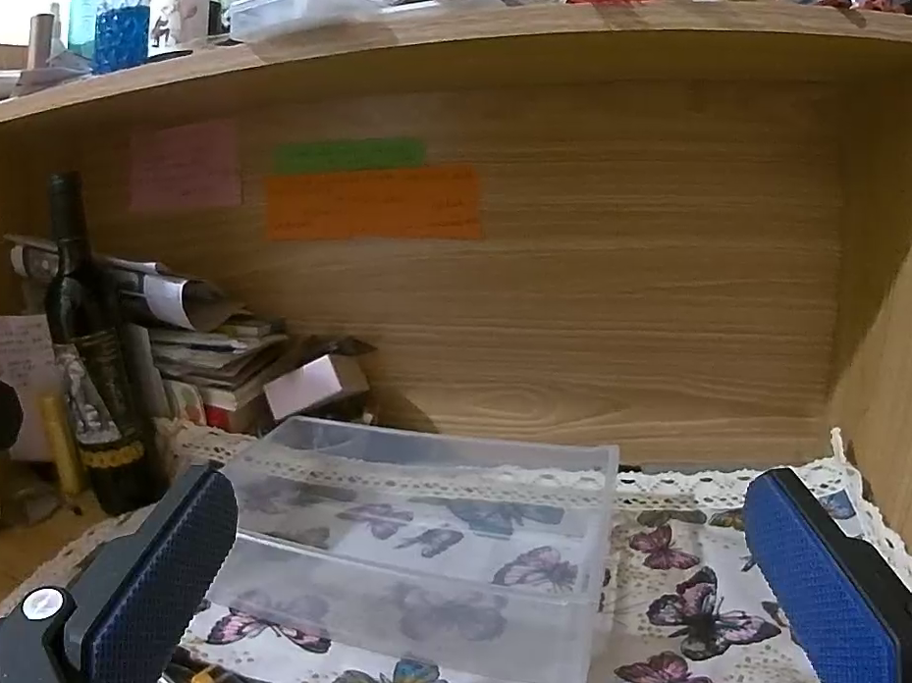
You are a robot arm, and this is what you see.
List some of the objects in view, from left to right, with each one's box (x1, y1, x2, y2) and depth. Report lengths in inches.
- dark wine bottle: [46, 172, 166, 515], 16.6 in
- small white box: [264, 354, 368, 421], 19.7 in

